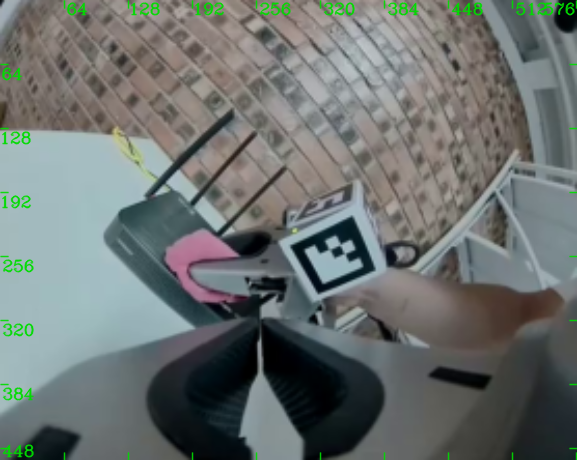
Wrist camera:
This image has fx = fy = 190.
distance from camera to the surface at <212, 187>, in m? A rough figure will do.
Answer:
0.53
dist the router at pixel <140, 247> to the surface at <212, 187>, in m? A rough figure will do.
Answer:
0.40
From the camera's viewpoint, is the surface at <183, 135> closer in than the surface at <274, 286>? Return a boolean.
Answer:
False
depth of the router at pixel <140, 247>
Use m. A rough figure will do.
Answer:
0.17
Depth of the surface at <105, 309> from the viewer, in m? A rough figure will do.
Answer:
0.13
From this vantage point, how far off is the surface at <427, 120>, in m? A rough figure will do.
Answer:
0.56
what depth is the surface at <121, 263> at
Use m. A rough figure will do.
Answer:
0.18
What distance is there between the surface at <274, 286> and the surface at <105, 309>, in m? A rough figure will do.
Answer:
0.17
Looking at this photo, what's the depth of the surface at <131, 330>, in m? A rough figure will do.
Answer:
0.14
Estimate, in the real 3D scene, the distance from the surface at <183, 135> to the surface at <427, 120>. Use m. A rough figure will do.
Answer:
0.82
